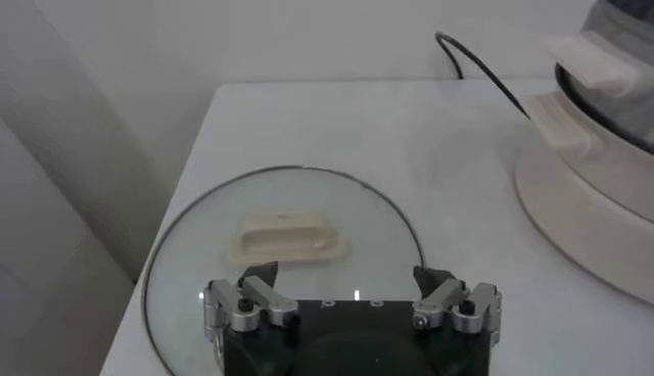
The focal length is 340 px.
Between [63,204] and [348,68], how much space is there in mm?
564

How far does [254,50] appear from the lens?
562 millimetres

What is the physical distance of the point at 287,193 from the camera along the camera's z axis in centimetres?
40.1

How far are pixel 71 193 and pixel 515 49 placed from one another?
0.965m

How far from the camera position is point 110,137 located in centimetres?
65.7

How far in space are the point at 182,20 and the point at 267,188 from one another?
1.064 feet

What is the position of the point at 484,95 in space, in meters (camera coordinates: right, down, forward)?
(0.266, -0.160, 0.569)

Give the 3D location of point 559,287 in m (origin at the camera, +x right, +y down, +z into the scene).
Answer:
(0.222, 0.094, 0.320)

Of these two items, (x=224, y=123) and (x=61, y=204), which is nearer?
(x=224, y=123)

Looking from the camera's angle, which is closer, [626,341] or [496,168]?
[626,341]

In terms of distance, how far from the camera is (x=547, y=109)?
0.306 meters

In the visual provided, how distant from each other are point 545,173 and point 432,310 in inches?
10.80

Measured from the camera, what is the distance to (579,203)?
0.307 m

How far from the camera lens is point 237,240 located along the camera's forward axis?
0.313 meters

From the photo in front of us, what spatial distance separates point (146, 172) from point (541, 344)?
74.5 centimetres

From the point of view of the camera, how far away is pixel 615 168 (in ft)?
0.878

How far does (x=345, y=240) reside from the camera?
1.074 feet

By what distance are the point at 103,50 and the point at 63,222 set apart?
307 mm

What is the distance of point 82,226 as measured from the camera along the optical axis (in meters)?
0.639

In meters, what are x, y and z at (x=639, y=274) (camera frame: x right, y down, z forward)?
(0.271, 0.074, 0.291)

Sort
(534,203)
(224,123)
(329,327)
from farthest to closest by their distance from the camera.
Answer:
(224,123), (534,203), (329,327)

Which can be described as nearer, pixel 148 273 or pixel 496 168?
pixel 148 273

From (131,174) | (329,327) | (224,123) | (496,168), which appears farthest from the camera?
(131,174)
